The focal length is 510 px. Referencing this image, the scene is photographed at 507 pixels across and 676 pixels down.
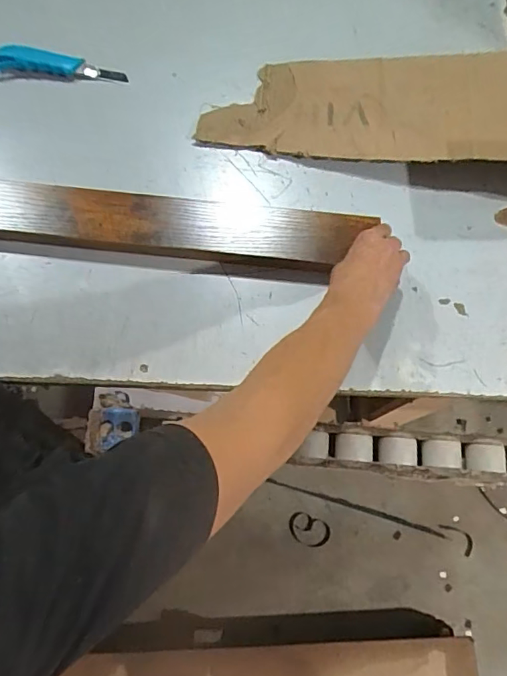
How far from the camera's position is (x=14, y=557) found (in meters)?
0.212

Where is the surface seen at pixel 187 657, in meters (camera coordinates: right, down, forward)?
(-0.143, 0.685, 1.098)

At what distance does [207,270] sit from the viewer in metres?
0.654

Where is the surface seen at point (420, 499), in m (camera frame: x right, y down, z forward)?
(0.430, 0.414, 1.312)

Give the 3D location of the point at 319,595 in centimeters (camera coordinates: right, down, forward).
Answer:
(16.4, 63.8, 127.0)

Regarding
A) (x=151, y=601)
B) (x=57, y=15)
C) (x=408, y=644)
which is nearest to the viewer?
(x=57, y=15)

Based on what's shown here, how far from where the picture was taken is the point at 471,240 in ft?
2.240

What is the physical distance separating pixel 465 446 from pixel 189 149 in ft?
1.704

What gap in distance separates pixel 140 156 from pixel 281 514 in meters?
0.972

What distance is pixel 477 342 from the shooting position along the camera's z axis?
0.636 m

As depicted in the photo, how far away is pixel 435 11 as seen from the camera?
885 mm

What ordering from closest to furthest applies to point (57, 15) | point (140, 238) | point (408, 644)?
1. point (140, 238)
2. point (57, 15)
3. point (408, 644)

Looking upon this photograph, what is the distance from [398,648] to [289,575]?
29.2 centimetres

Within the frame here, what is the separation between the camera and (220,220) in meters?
0.645

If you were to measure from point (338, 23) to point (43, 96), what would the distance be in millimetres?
534

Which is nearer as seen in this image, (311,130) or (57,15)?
(311,130)

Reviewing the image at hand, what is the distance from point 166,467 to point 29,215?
1.556 ft

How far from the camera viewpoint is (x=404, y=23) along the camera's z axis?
89.9 centimetres

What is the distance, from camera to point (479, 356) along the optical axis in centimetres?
62.9

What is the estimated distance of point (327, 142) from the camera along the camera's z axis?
701 millimetres

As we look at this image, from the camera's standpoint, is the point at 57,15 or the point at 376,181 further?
the point at 57,15

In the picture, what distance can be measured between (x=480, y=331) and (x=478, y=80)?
0.344 metres

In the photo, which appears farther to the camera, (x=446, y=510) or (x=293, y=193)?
(x=446, y=510)
